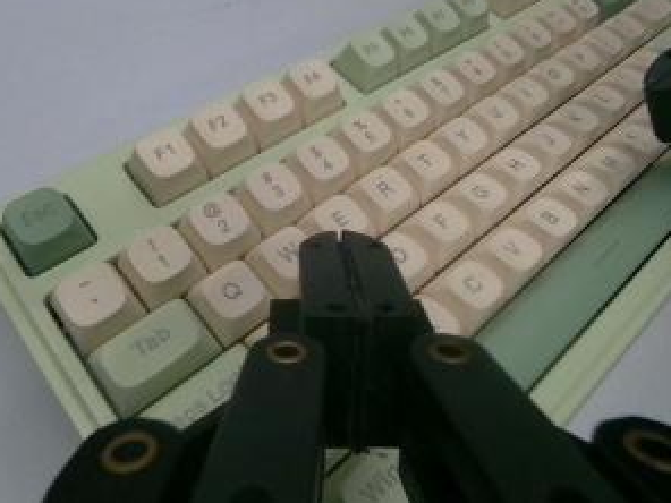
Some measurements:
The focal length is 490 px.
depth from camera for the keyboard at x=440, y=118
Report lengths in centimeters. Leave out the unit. 17.4
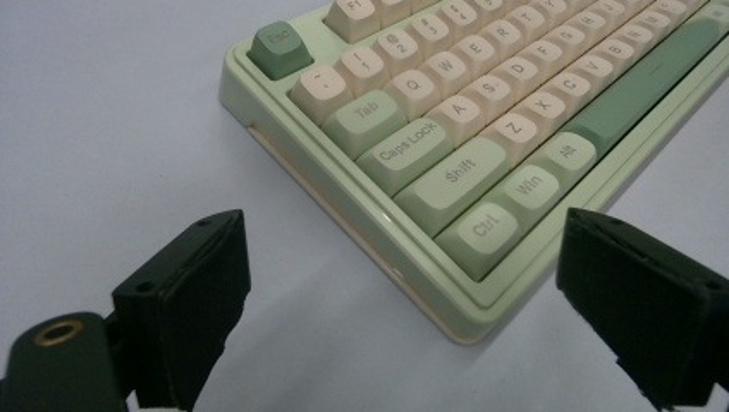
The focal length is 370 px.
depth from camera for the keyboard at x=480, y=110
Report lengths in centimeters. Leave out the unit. 13.8
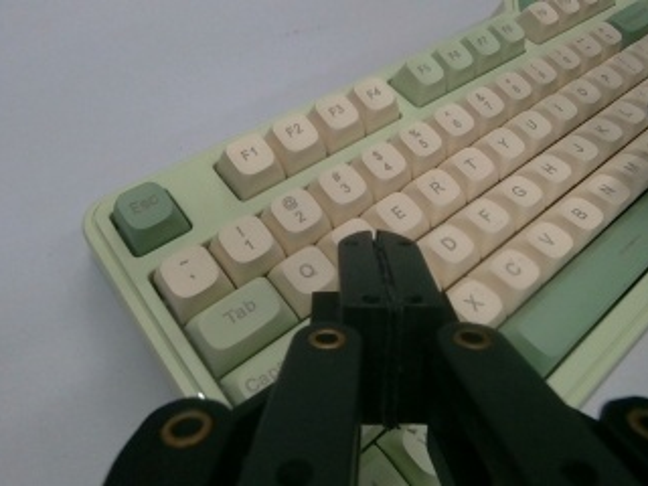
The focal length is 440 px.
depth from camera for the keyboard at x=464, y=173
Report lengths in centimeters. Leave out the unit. 15.8
